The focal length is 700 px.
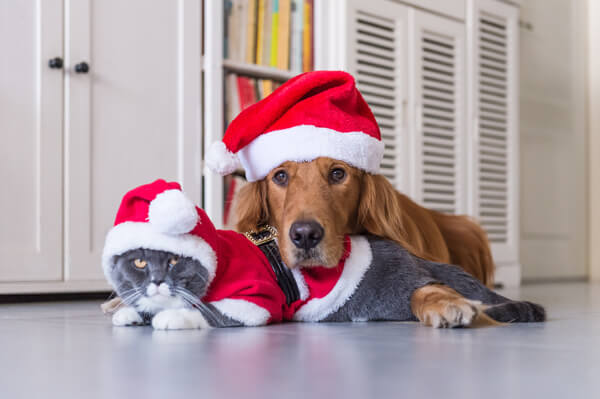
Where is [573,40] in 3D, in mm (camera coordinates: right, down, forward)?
(1856, -1079, 4762)

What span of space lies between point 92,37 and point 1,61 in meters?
0.32

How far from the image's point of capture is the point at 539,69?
14.8 feet

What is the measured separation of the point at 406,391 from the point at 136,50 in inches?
80.6

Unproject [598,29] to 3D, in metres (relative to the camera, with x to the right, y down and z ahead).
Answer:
(2.06, -1.17, 4.83)

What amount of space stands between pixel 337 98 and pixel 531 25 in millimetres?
3268

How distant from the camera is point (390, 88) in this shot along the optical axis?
3.25 meters

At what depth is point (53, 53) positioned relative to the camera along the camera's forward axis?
2320 millimetres

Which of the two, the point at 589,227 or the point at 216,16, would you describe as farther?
the point at 589,227

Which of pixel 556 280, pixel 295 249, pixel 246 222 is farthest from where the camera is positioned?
pixel 556 280

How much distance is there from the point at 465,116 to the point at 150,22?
175 centimetres

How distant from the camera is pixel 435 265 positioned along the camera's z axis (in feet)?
5.15

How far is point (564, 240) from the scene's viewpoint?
4.69m

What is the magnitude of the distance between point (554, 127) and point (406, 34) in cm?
182

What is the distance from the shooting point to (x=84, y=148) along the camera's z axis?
236cm

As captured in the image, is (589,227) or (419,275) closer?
(419,275)

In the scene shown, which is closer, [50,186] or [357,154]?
[357,154]

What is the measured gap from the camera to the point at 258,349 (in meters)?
1.06

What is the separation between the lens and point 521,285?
12.7 ft

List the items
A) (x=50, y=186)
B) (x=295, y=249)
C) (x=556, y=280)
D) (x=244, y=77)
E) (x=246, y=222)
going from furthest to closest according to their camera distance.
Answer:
1. (x=556, y=280)
2. (x=244, y=77)
3. (x=50, y=186)
4. (x=246, y=222)
5. (x=295, y=249)

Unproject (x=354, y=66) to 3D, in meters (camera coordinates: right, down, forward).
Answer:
(0.24, -0.58, 3.04)

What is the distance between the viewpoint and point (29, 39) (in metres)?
2.27

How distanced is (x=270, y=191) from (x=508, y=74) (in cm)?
264
